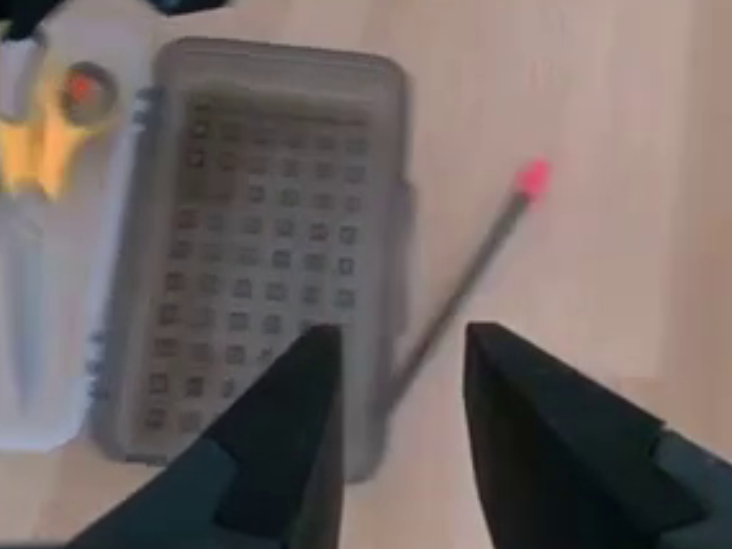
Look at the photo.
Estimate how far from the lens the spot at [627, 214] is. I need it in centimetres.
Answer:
Approximately 46.4 cm
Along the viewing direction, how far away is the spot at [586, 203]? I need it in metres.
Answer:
Approximately 0.463 m
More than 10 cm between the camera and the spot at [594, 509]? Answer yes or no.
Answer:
No
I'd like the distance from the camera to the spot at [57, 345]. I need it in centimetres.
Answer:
Approximately 40.0 cm
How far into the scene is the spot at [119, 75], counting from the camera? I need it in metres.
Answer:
Approximately 0.444 m
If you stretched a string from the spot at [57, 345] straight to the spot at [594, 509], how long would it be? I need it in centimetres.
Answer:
Approximately 37.0 cm
